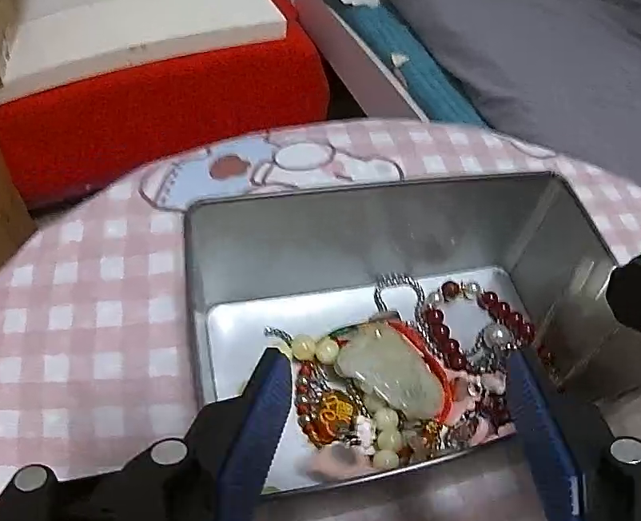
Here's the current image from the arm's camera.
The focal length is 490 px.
- What is the distance between the camera and the open metal tin @ (364, 236)? [inches] Just the number.
= 7.2
- Using depth, how far is the pale jade pendant @ (388, 375) from the open metal tin @ (364, 236)? [inches] Just the number.
= 2.1
- farther from camera: the spot at (122, 73) than the spot at (100, 366)? True or false?
= True
- closer to camera: the spot at (69, 283) or the pale jade pendant @ (388, 375)?
= pale jade pendant @ (388, 375)
- Estimate the real-world distance between the spot at (69, 283) and the spot at (45, 470). [inches] Just the number.
= 5.8
- distance the spot at (551, 97) and the spot at (122, 73)
[inches] Just the number.
= 31.5
- The spot at (551, 97) is how far from the camera? [inches] Just the number.
= 27.5
